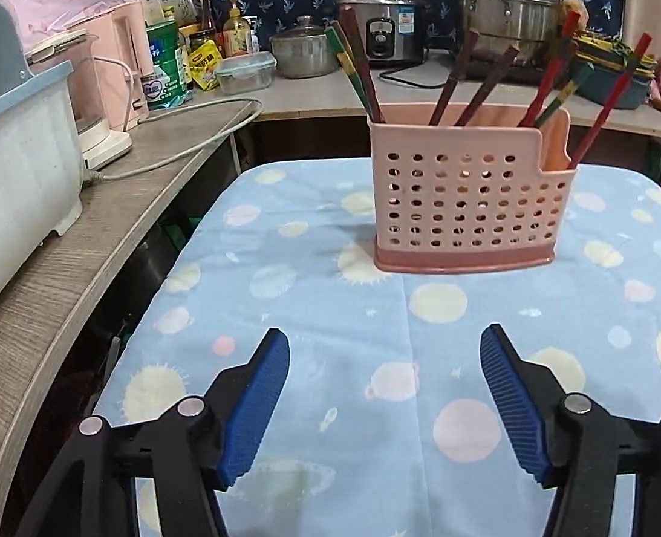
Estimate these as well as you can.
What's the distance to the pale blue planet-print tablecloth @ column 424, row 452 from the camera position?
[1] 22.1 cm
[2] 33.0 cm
[1]
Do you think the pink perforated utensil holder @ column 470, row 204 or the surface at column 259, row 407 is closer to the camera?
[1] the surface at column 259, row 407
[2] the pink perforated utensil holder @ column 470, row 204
[1]
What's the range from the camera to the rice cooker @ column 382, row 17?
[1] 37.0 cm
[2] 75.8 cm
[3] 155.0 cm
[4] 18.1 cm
[2]
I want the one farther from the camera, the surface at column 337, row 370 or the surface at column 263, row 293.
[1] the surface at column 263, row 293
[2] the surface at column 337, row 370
[1]
